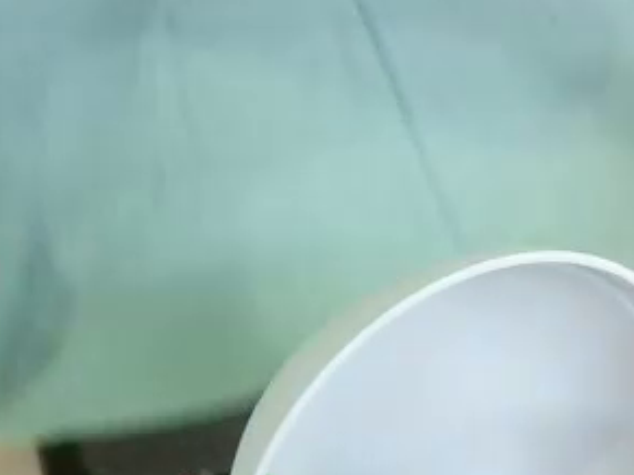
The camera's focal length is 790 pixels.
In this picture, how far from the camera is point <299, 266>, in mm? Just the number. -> 371
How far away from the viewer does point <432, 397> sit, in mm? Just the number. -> 161
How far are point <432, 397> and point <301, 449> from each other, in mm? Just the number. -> 30
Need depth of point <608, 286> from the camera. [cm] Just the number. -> 15.4
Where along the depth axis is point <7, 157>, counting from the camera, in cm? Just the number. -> 36.2
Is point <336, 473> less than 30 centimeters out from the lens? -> yes
